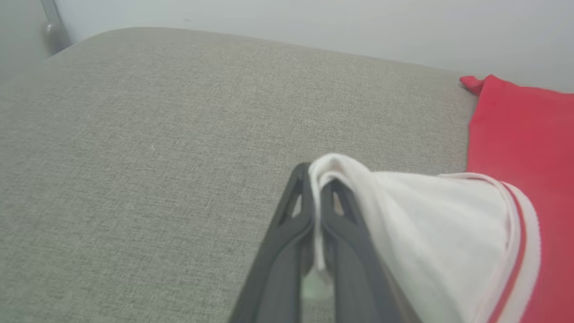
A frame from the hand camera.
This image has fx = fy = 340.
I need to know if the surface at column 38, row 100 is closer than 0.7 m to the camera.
yes
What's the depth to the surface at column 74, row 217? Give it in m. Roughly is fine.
0.22 m
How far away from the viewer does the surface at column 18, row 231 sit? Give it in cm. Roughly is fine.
22 cm
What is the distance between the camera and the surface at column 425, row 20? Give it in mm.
555 mm
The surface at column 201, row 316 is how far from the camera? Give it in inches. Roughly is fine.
7 in
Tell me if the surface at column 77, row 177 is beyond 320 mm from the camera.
no
